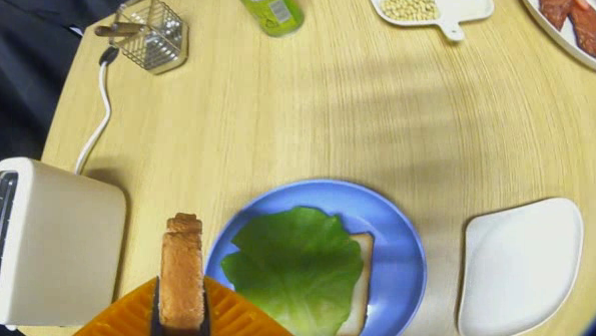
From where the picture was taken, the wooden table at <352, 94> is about 35 cm away.
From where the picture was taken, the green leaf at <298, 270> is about 28 cm away.
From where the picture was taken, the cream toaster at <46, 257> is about 26 cm away.
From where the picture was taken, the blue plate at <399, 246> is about 28 cm away.
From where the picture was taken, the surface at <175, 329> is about 10 cm away.
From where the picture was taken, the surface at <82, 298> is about 30 cm away.
